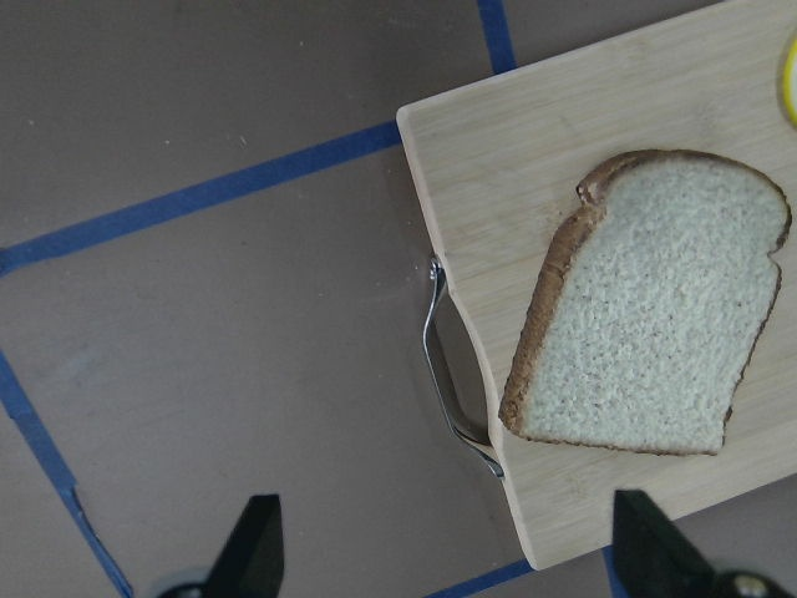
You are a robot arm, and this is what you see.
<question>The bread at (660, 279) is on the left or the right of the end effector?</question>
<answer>The bread at (660, 279)? right.</answer>
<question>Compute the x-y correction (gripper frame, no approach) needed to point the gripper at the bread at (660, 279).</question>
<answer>Move 9.6 cm right and 5.6 cm up.</answer>
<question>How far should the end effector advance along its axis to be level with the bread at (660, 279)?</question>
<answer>Around 8.8 cm forward.</answer>
